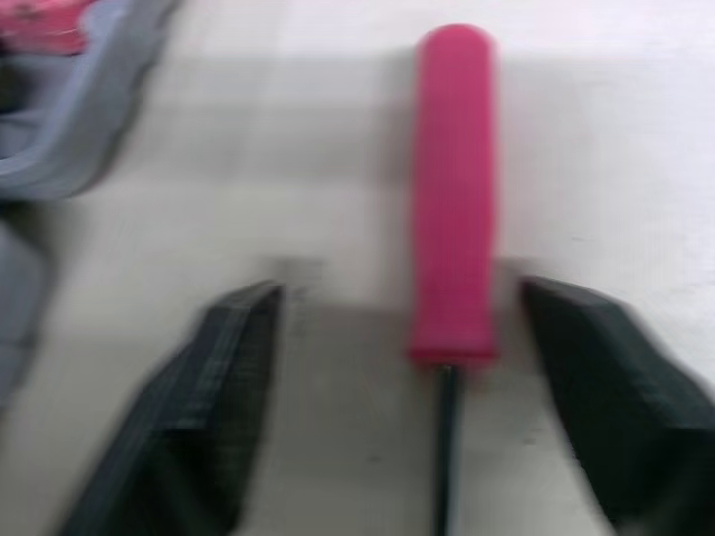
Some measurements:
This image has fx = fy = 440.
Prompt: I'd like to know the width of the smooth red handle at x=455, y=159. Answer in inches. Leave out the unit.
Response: 0.7

